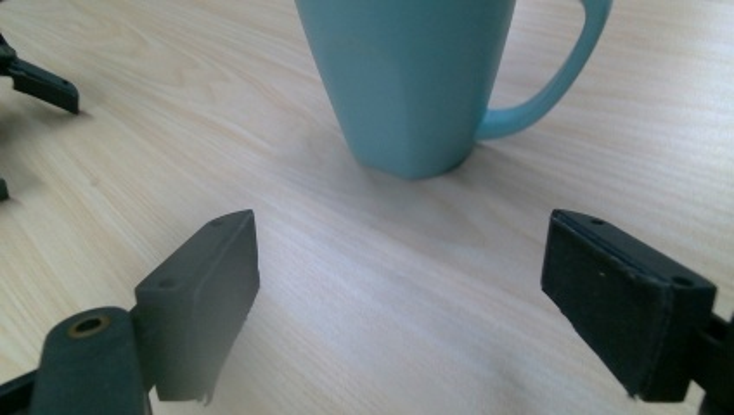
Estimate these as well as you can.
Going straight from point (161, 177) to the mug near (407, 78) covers 6.3 inches.
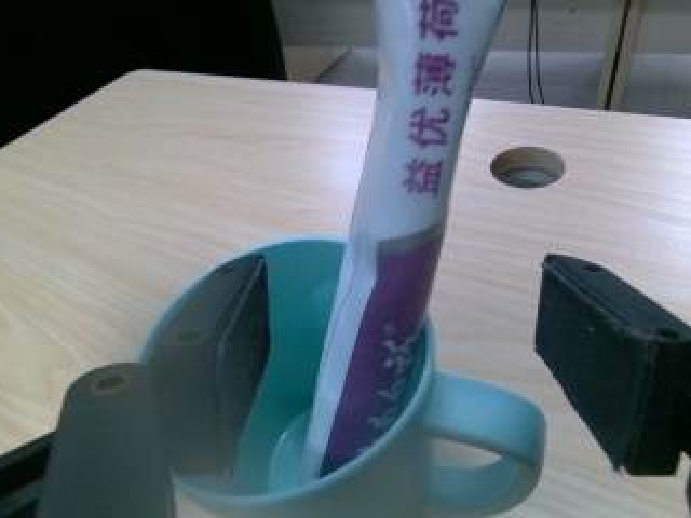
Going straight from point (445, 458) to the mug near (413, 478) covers 3.0 inches.
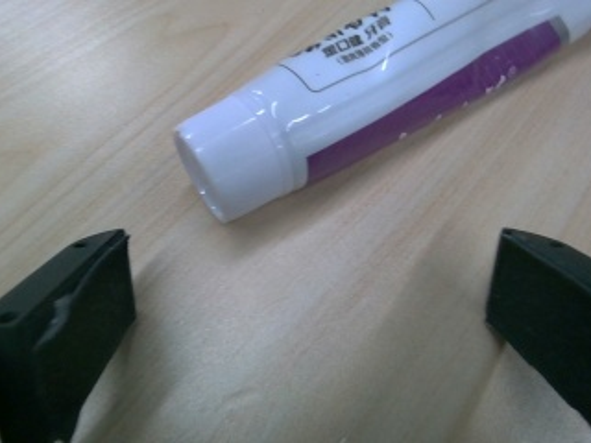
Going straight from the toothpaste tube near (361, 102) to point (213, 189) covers 1.7 inches.
